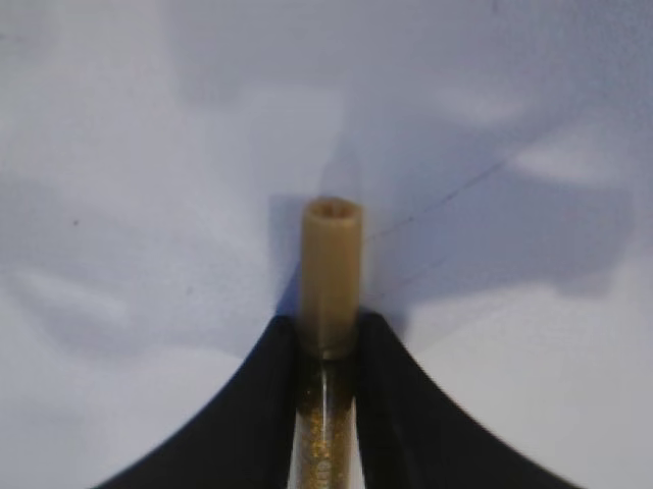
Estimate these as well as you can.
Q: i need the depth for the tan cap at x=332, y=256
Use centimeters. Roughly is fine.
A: About 10 centimeters from the camera.
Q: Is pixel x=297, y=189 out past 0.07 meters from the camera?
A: yep
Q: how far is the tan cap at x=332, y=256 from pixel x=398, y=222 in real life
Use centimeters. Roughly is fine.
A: ~2 centimeters
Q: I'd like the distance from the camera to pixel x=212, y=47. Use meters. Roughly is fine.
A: The camera is 0.09 meters from pixel x=212, y=47.
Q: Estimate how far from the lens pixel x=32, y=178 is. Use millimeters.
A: About 110 millimeters from the camera.
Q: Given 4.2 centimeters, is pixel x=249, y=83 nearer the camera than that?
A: nope
